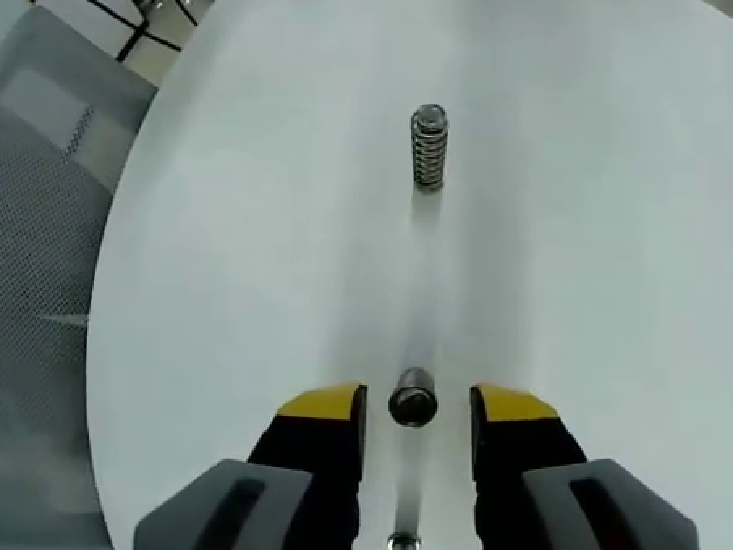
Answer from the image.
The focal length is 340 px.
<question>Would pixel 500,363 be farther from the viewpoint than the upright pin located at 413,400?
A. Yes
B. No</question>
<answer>A</answer>
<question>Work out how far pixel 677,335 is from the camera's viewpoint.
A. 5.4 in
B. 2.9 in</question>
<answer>A</answer>
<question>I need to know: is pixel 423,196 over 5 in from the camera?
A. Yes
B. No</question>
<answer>A</answer>
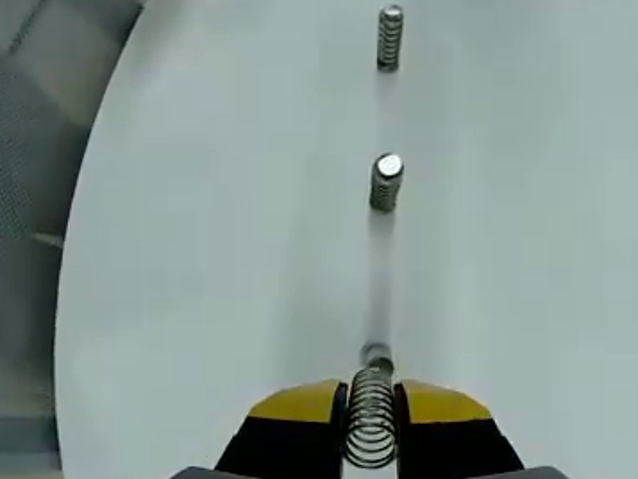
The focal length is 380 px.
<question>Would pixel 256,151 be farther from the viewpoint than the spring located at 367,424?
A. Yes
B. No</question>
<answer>A</answer>
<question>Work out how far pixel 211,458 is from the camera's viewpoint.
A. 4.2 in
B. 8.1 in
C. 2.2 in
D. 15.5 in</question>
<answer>B</answer>
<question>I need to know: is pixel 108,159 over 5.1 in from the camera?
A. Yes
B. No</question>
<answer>A</answer>
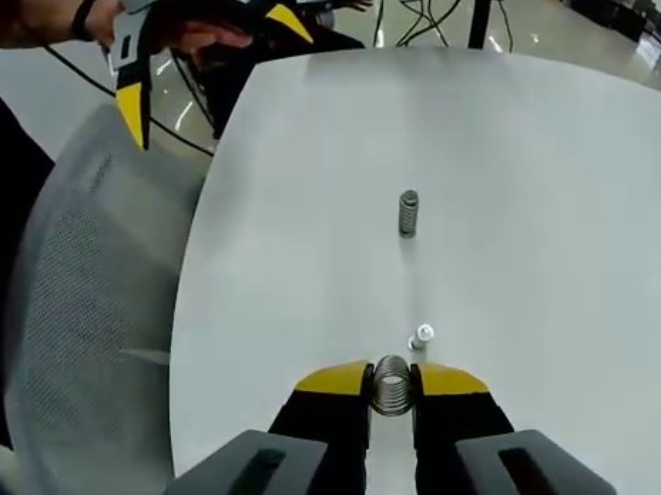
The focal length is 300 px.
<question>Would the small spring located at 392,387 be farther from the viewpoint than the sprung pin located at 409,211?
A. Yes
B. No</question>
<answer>B</answer>
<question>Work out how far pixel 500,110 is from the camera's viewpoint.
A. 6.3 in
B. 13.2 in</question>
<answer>B</answer>
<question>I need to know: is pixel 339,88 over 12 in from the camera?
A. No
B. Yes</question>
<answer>B</answer>
